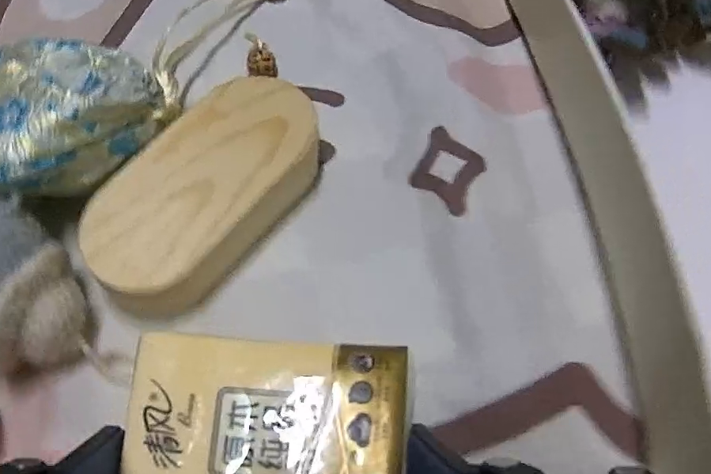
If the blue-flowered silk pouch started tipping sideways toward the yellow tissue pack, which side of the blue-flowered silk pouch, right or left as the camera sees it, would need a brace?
right
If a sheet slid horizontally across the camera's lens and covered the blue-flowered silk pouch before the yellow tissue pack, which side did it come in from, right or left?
left
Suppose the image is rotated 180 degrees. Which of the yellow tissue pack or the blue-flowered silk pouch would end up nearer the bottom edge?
the blue-flowered silk pouch
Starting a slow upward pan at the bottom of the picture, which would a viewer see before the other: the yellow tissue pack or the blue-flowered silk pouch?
the yellow tissue pack
